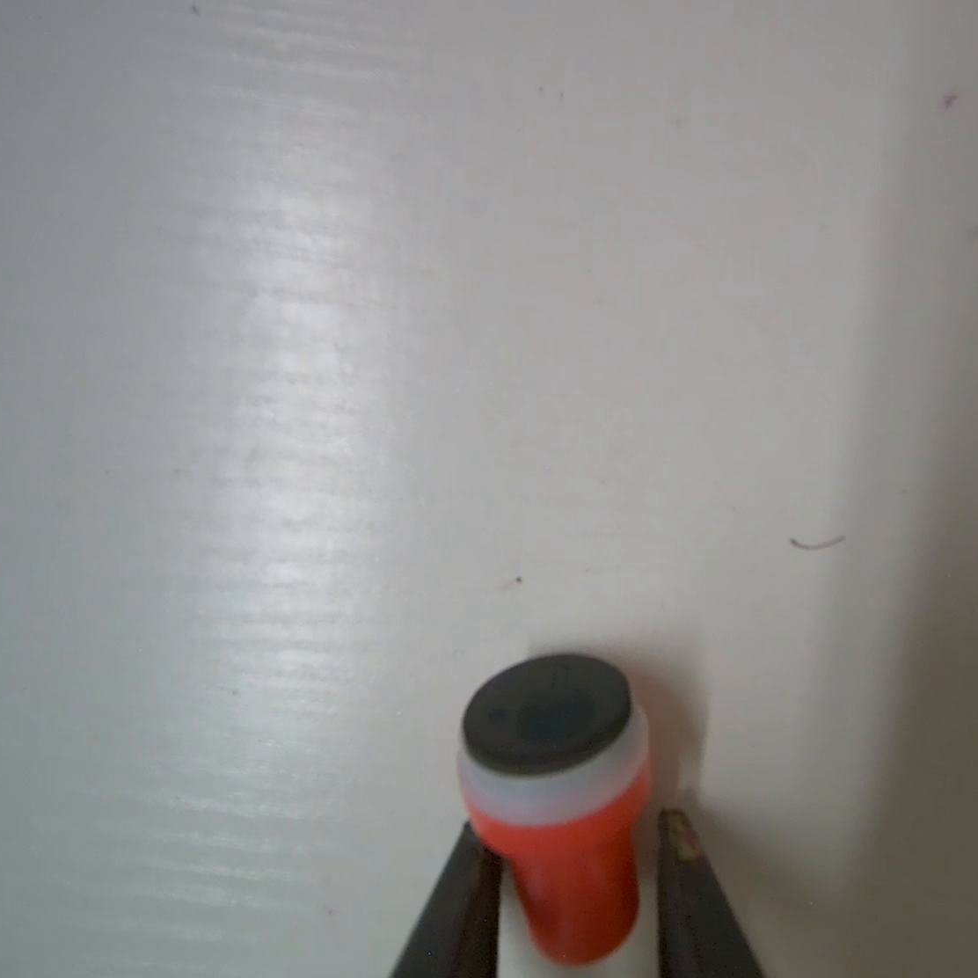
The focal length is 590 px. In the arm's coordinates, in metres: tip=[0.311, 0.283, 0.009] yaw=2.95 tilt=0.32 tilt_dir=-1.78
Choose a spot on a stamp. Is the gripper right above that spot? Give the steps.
Stamp: pixel (565, 879)
Going straight down, the gripper lands at: (582, 854)
Offset right in the image ≈ -0.002 m
Offset up in the image ≈ 0.007 m, ignoring height (the point only appears below the landing spot because of the viewpoint)
Image right, in the arm's axes = (cos(yaw), sin(yaw)) = (cos(2.95), sin(2.95)) = (-0.982, 0.190)
Image up, in the arm's axes = (-sin(yaw), cos(yaw)) = (-0.190, -0.982)
Move = offset right × image right + offset up × image up = -0.002 × (-0.982, 0.190) + 0.007 × (-0.190, -0.982) = (0.001, -0.007) m
Target = tip + move = (0.311, 0.283) + (0.001, -0.007) = (0.312, 0.276) m
Length of the move = √(0.001² + (-0.007)²) = 0.007 m
Lined up (within 0.02 m)? 0.007 < 0.02, so yes
